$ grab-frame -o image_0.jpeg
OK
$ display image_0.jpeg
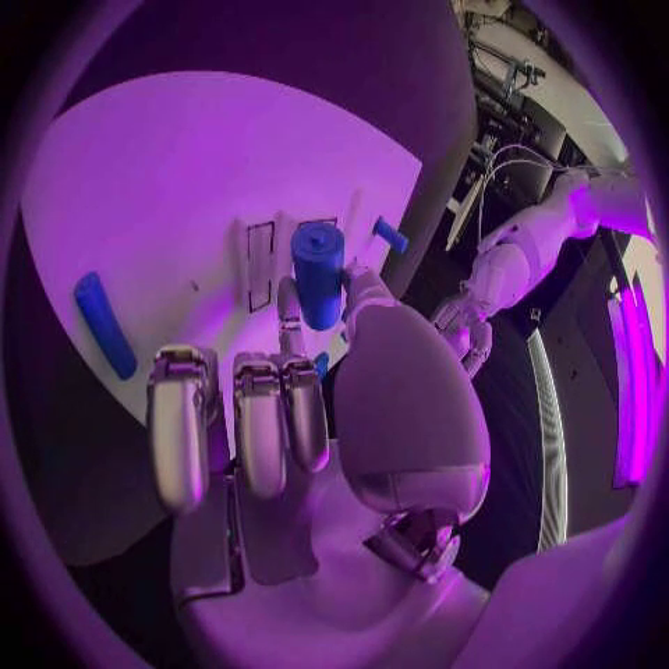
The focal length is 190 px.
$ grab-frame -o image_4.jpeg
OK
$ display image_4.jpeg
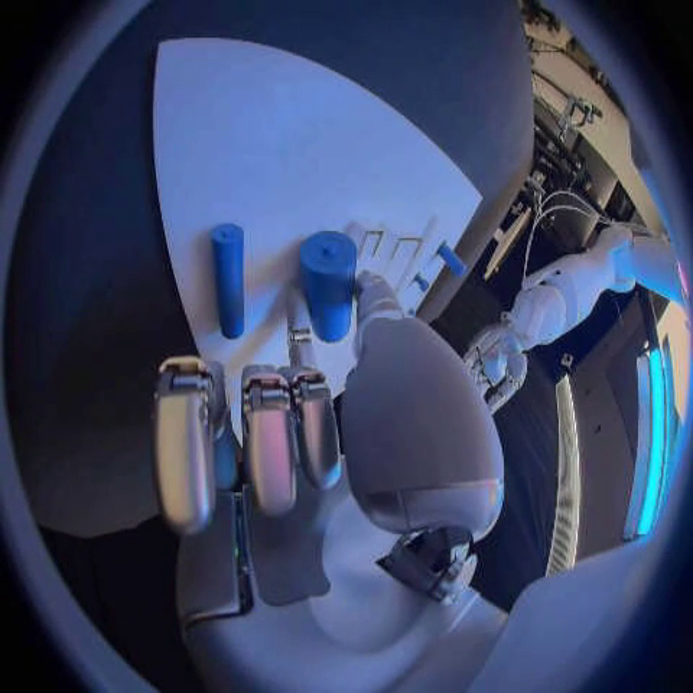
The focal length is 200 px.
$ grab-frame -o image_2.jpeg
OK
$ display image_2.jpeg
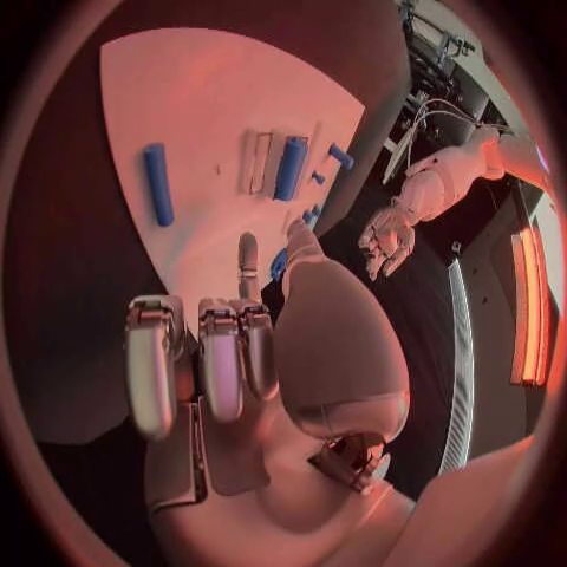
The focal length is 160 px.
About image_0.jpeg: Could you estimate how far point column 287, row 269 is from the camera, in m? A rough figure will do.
0.13 meters

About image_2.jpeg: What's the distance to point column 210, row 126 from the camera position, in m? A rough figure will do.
0.09 meters

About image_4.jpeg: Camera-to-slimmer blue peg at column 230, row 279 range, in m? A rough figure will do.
0.08 meters

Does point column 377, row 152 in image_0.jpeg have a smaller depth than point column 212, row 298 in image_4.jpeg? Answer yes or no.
no

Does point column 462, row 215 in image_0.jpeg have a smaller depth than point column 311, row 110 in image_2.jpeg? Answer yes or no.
no

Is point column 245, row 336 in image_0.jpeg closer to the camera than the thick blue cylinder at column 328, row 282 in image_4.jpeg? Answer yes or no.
no

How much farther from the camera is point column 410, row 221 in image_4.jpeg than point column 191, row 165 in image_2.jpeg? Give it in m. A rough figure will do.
0.06 meters

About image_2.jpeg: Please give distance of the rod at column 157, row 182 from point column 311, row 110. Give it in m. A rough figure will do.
0.18 meters

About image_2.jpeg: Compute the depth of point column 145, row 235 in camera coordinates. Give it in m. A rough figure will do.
0.10 meters

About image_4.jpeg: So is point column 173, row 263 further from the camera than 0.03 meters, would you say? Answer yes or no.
yes

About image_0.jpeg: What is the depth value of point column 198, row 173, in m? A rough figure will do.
0.06 meters

